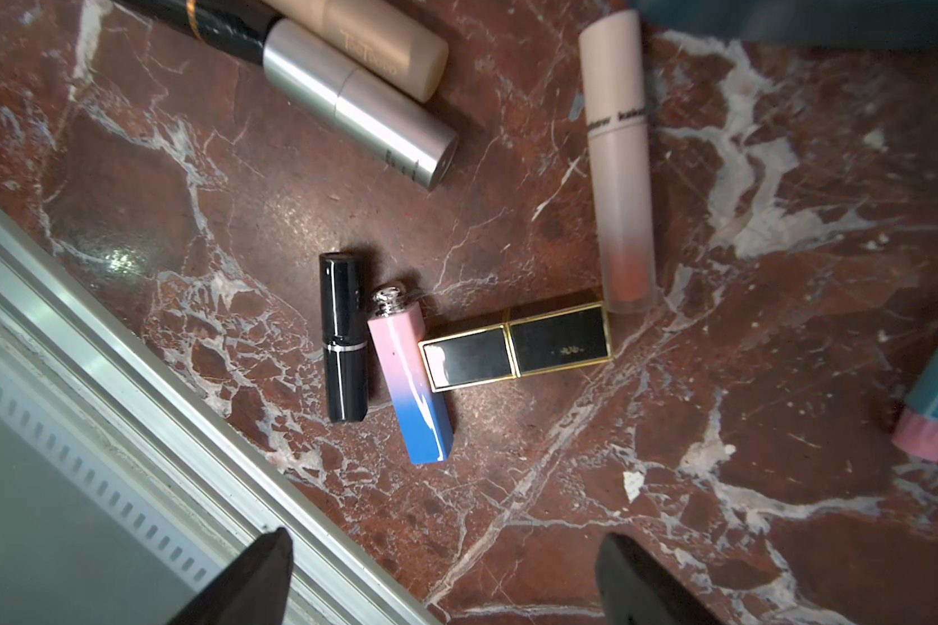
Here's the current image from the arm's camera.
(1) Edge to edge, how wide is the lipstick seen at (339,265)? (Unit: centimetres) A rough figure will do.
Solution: ~2 centimetres.
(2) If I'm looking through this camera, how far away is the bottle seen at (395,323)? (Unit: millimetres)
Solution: ~163 millimetres.
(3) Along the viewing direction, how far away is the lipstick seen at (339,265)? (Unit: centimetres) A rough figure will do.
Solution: ~16 centimetres.
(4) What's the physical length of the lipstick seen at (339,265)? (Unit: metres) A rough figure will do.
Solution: ~0.07 metres.
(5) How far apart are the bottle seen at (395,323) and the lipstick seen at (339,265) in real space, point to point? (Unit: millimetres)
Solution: ~33 millimetres.
